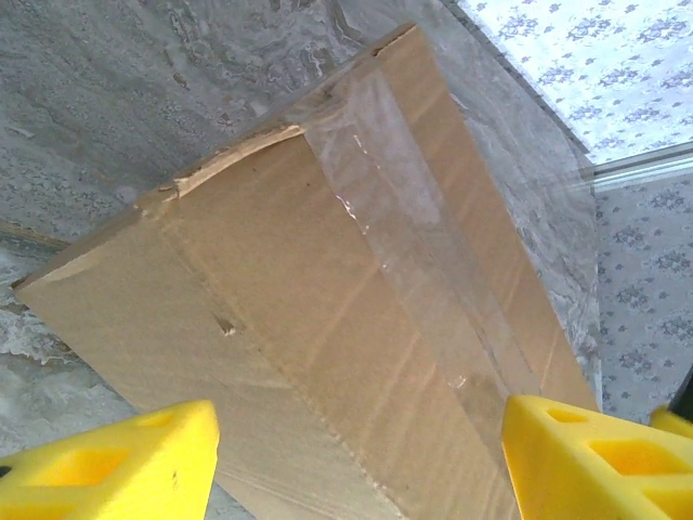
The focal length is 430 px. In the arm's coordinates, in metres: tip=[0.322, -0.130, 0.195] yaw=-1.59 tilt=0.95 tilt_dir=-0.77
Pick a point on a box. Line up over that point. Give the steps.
Box: at (330, 281)
Going straight down, the gripper lands at: (324, 414)
Gap right in the image: about 0.000 m
Gap up in the image: about 0.032 m
Image right, in the arm's axes = (cos(yaw), sin(yaw)) = (cos(-1.59), sin(-1.59)) = (-0.019, -1.000)
Image up, in the arm's axes = (-sin(yaw), cos(yaw)) = (1.000, -0.019)
Move = gap right * image right + gap up * image up = 0.000 * (-0.019, -1.000) + 0.032 * (1.000, -0.019) = (0.032, -0.001) m
Goal = tip + move = (0.322, -0.130) + (0.032, -0.001) = (0.354, -0.131) m
Distance to move = sqrt(0.032^2 + (-0.001)^2) = 0.032 m
Already lined up (within 0.02 m)? 0.032 >= 0.02, so no
